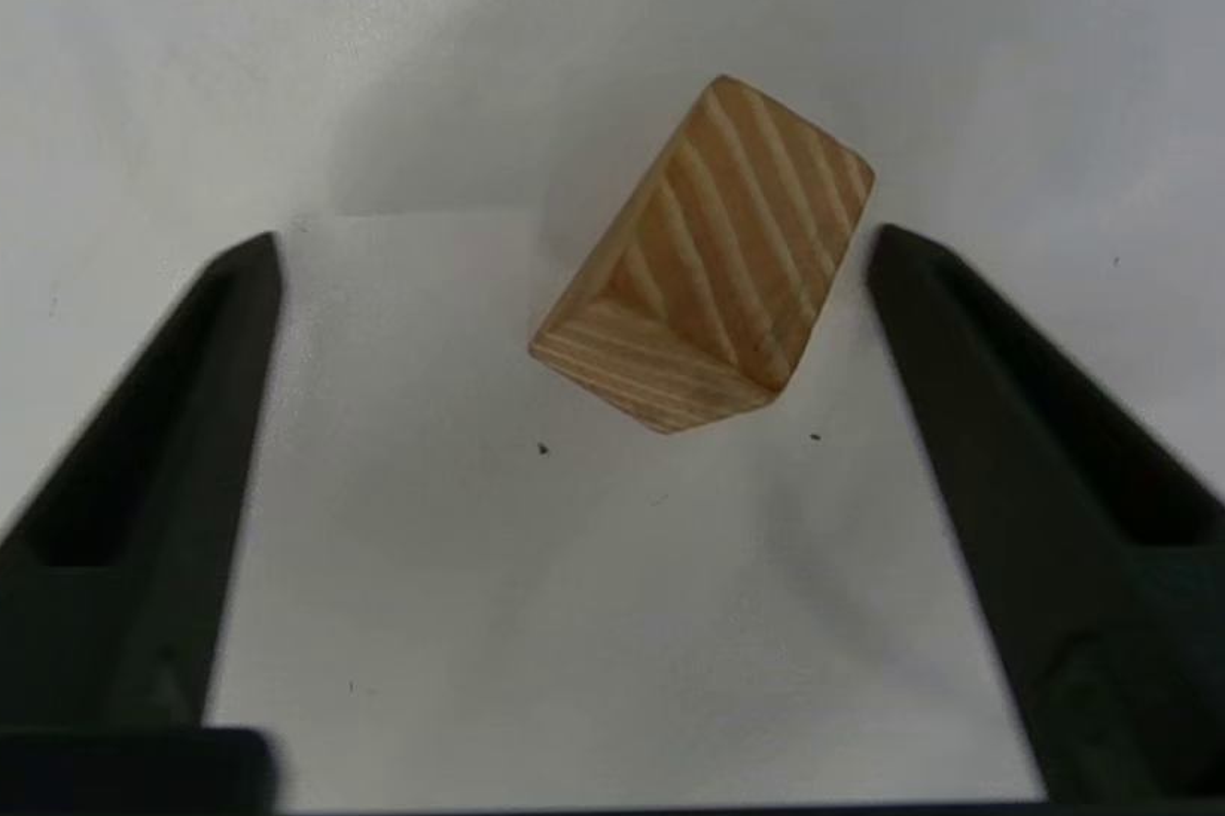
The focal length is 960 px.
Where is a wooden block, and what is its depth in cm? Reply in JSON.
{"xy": [703, 261], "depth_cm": 11.4}
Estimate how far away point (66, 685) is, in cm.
6.5
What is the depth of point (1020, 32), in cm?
11.4
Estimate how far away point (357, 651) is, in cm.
16.8
